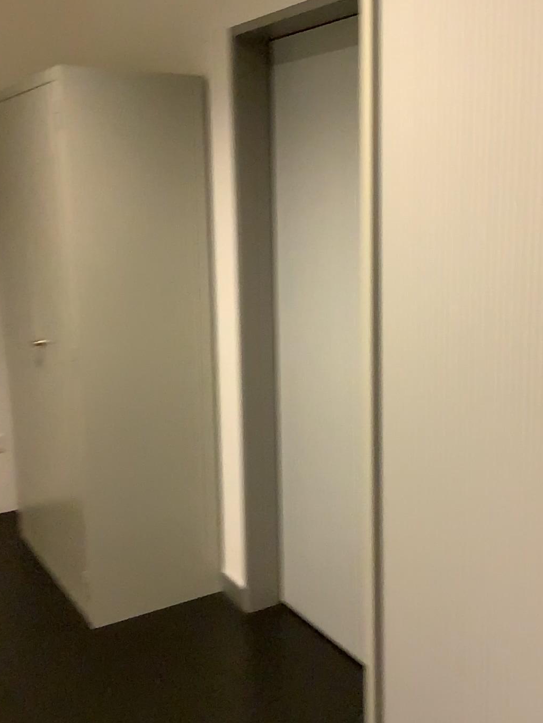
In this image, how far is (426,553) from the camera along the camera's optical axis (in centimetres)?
148

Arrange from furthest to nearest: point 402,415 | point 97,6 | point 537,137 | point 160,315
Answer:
point 97,6, point 160,315, point 402,415, point 537,137

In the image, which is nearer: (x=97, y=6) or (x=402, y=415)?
(x=402, y=415)

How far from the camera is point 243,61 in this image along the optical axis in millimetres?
2812

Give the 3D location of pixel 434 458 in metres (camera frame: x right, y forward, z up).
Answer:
(0.28, 1.44, -0.17)

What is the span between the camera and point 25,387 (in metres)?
3.63

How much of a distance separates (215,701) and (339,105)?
5.91ft

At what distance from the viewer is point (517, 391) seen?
1.24m

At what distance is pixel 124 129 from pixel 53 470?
4.27 feet

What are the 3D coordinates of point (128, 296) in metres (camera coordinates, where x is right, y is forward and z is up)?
(-0.48, 2.90, 0.22)

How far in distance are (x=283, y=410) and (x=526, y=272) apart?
181cm

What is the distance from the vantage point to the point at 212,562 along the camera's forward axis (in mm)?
3234

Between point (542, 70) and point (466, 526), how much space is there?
718 millimetres

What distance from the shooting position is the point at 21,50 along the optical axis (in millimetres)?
3856

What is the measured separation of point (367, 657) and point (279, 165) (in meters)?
1.67

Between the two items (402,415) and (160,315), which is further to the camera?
(160,315)

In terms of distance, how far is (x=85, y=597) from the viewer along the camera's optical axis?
10.0 feet

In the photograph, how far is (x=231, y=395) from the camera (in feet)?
9.95

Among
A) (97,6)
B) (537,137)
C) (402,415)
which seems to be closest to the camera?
(537,137)

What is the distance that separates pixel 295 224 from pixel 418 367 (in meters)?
1.40

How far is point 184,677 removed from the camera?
2679 millimetres

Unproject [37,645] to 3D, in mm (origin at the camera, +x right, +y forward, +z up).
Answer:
(-777, 2883, -944)
